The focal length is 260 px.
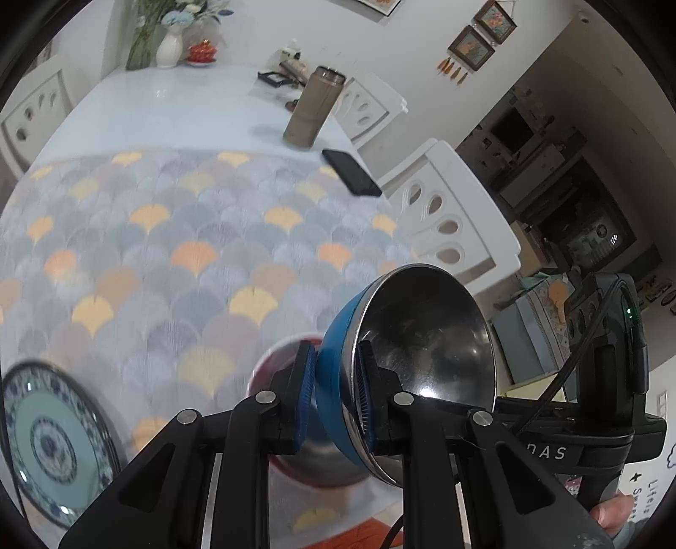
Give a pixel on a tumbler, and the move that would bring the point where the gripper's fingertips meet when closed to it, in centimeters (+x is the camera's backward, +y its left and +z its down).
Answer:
(313, 110), offset (-28.9, 4.0, -36.2)

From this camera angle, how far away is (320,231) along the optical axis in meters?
0.384

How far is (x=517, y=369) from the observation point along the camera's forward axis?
5.232ft

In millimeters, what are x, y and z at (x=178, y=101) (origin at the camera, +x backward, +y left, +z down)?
(-423, 369, -425)

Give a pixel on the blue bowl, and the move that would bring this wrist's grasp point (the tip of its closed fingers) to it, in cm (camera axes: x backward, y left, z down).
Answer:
[334,372], offset (2.9, 0.0, 0.2)

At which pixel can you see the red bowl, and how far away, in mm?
[271, 363], 183 mm

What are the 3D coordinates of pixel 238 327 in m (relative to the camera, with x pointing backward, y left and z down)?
(-0.261, 0.102, 0.049)

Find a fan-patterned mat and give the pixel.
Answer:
(190,237)

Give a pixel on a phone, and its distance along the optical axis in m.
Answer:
(351, 178), 0.486 m

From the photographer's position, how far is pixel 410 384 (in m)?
0.167

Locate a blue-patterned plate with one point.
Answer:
(46,444)

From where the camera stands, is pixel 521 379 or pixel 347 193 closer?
pixel 347 193

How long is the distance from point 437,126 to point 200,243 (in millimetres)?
1495

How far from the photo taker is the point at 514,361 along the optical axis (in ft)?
5.330

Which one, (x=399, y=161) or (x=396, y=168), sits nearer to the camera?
(x=396, y=168)

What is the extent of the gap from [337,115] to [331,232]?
0.630m

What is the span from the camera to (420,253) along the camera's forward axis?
54.2 cm

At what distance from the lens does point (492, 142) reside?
10.605 feet

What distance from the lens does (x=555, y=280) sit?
1292 mm

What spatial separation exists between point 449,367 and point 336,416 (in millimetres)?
103

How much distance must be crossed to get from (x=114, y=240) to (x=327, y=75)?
1.438 feet

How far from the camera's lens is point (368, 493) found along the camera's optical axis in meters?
0.224

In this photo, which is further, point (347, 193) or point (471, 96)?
point (471, 96)
